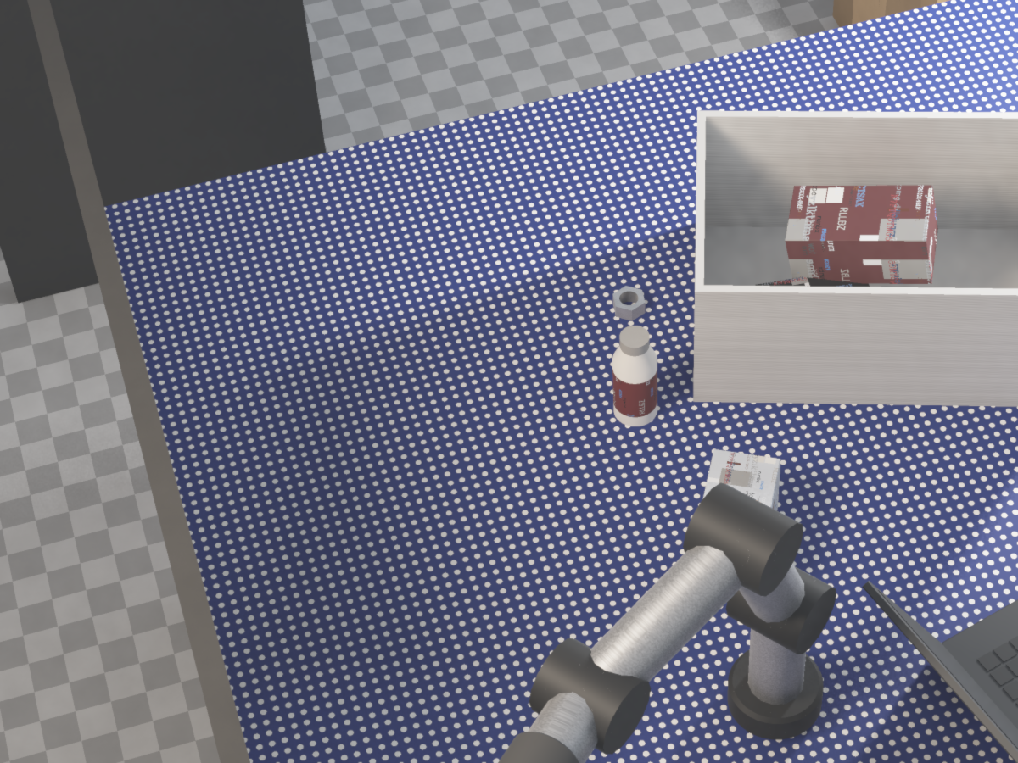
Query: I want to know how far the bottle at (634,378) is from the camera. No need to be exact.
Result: 2.3 m.
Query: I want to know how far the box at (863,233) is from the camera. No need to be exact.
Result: 2.4 m.
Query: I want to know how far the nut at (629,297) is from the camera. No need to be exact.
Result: 2.5 m.
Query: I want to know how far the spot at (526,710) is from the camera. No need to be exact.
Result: 2.2 m.
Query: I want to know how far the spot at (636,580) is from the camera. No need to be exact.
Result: 2.3 m.
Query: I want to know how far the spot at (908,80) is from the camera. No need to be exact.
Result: 2.7 m.
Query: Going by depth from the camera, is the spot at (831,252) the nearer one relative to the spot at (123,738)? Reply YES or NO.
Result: YES.
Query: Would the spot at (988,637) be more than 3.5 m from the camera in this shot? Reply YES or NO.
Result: NO.
